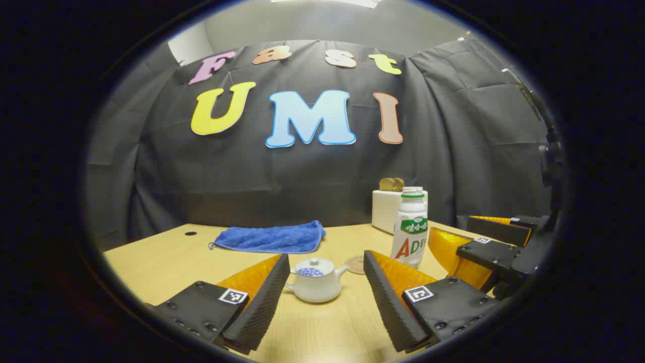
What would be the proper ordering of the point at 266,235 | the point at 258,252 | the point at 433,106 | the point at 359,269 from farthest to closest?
the point at 433,106
the point at 266,235
the point at 258,252
the point at 359,269

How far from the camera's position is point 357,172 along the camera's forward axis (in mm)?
699

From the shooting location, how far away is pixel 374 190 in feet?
2.198

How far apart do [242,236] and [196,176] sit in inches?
17.45

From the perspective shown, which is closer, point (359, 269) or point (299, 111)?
point (359, 269)

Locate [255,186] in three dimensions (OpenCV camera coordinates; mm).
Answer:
(-294, 13, 652)

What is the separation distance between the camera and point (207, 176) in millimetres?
611

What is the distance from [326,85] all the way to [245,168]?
62.9 centimetres

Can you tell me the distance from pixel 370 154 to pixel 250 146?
55.3 centimetres

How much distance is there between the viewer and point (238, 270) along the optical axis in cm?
29.4

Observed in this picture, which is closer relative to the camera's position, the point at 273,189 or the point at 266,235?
the point at 266,235

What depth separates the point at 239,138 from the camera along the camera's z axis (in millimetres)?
639

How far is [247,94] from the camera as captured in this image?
2.113 ft

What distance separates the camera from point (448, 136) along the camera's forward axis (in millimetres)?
589

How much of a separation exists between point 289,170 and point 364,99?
558mm

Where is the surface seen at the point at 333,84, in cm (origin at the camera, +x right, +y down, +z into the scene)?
(5.6, -59.3, 69.4)

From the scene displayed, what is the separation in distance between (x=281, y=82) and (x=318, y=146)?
47.6 cm

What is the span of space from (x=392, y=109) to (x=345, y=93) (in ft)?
0.884

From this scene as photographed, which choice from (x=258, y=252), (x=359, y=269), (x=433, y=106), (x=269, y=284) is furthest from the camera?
(x=433, y=106)

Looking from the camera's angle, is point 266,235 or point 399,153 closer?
point 266,235

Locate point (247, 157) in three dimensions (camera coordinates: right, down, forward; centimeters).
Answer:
(-33.4, -13.4, 64.6)

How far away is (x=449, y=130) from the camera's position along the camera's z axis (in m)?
0.574

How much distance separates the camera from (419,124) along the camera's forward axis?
0.711m
